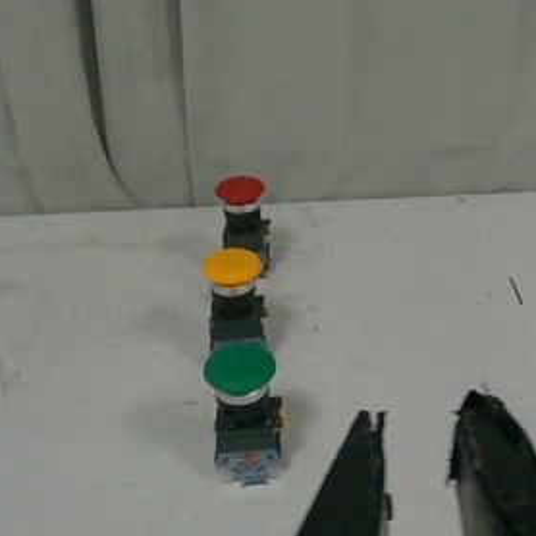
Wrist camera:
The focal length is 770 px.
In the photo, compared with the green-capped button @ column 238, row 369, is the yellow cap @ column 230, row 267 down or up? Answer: Up
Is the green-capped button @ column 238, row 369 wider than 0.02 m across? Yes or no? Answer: Yes
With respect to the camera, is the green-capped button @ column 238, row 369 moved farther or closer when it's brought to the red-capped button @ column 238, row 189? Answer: Farther
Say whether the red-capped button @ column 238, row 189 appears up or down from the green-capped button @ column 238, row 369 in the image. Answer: Up
